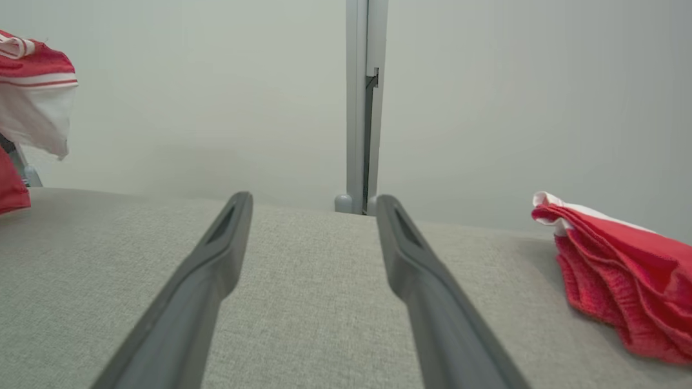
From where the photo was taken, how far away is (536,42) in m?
0.49

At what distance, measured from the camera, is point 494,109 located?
1.776 feet

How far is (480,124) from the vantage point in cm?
55.6

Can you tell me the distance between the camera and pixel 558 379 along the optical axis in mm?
198

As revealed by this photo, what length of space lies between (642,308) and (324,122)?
1.656ft

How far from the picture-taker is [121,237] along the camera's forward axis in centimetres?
31.7

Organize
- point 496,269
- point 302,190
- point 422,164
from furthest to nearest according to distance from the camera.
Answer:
point 302,190 → point 422,164 → point 496,269

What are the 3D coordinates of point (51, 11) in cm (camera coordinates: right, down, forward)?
(-64.0, -40.0, 59.5)

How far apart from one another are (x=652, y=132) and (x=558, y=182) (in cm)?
14.8

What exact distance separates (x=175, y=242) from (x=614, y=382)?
363 mm

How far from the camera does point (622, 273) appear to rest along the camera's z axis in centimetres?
22.1

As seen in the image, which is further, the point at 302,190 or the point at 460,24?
the point at 302,190

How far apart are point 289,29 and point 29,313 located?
0.52 meters

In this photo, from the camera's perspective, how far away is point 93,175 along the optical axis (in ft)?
2.58

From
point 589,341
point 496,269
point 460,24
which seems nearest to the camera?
point 589,341

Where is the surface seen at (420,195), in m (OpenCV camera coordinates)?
(0.144, 0.001, 0.638)

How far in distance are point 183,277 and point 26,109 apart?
0.44 meters

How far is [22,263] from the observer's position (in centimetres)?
27.3

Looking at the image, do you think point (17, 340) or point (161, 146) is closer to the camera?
point (17, 340)

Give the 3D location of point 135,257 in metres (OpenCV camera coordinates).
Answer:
(-0.203, 0.061, 0.286)

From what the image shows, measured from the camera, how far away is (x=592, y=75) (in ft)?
1.62

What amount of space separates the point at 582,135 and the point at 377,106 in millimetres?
337

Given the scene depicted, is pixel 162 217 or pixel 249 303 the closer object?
pixel 249 303
